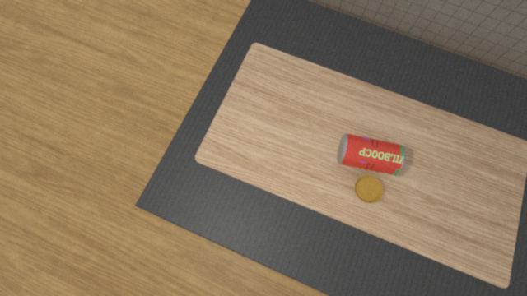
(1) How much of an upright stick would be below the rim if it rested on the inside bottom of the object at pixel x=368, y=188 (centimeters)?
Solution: 1.1
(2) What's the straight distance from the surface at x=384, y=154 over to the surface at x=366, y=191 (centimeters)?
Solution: 9.0
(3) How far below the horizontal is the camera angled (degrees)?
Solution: 71
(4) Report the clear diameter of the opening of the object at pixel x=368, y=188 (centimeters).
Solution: 5.8
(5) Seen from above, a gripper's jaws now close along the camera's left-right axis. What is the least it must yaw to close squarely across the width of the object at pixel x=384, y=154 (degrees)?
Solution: 81
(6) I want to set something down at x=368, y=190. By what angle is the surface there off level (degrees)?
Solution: 0
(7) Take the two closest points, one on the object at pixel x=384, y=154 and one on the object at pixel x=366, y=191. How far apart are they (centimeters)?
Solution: 0.9
